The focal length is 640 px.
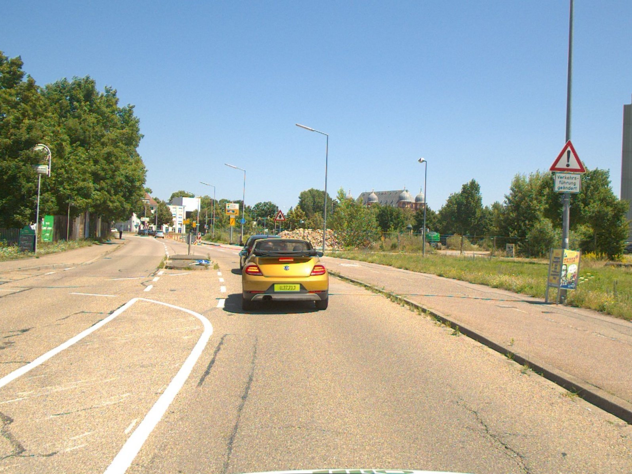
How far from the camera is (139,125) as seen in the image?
190 ft

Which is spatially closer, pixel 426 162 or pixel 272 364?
pixel 272 364

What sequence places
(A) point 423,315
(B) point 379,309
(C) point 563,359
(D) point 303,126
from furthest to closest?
1. (D) point 303,126
2. (B) point 379,309
3. (A) point 423,315
4. (C) point 563,359

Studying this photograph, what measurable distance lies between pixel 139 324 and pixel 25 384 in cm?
448

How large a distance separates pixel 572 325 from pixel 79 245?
37.6 m

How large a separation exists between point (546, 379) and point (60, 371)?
544cm

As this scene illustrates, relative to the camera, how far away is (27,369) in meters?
7.26

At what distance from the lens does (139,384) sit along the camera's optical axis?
6710 mm

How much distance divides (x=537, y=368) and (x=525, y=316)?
4843 millimetres

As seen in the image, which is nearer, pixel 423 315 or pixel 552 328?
pixel 552 328

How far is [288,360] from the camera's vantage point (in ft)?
26.6

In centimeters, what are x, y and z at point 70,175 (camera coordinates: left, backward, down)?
(1518, -3982, -359)

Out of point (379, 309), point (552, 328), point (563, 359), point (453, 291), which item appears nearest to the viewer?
point (563, 359)

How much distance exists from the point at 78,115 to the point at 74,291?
40.7 metres

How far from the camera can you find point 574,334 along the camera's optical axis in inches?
392

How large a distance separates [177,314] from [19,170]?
2104cm

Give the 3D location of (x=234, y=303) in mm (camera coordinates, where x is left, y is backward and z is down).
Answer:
(1846, -14580, 1445)

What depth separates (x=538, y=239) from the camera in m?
64.4

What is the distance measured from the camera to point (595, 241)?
51746 mm

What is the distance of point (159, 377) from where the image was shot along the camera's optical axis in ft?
23.1

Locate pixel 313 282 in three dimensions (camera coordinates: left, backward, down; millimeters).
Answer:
(45, -12256, 835)

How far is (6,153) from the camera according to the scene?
3103cm

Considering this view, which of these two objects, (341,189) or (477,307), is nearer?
(477,307)
